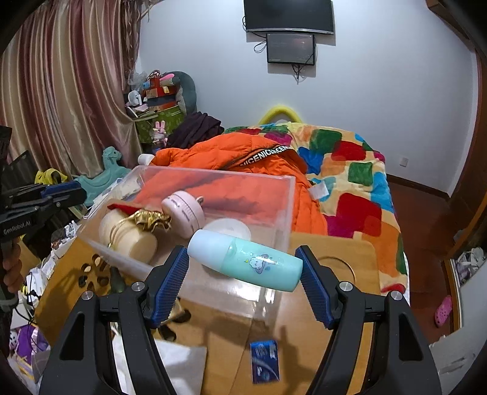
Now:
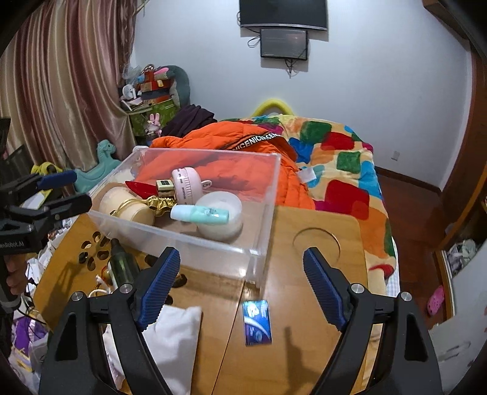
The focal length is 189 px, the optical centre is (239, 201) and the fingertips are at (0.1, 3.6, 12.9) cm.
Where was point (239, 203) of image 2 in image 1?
[247, 231]
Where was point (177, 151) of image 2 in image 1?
[179, 170]
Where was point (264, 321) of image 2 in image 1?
[273, 361]
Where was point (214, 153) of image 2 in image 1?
[220, 173]
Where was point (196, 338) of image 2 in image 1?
[201, 377]
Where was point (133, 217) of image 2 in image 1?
[133, 246]
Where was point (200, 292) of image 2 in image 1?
[205, 329]
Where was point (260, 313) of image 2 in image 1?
[269, 353]
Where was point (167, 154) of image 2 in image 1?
[168, 172]
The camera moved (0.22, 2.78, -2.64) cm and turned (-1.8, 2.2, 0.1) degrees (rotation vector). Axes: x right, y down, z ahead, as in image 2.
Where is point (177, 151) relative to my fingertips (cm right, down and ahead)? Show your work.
Match in image 1: (179, 170)
Lens distortion: too large to triangulate
Depth by eye ≈ 28.7 cm
Right of the camera ≈ -10.0 cm
Down from the camera ≈ -8.1 cm
Offset = (right, down, depth) - fingertips = (-10.0, -8.1, 28.7) - (0.1, 3.6, 12.9) = (-10.1, -11.7, 15.8) cm
Between the fingers? no
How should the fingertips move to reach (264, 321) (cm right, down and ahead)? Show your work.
Match in image 1: (273, 361)
Lens distortion: too large to triangulate
Depth by eye ≈ 16.4 cm
Right of the camera ≈ 2.6 cm
Down from the camera ≈ 12.3 cm
Offset = (right, down, depth) - fingertips = (2.6, 12.3, 16.4) - (0.1, 3.6, 12.9) = (2.5, 8.7, 3.5) cm
Between the fingers? no
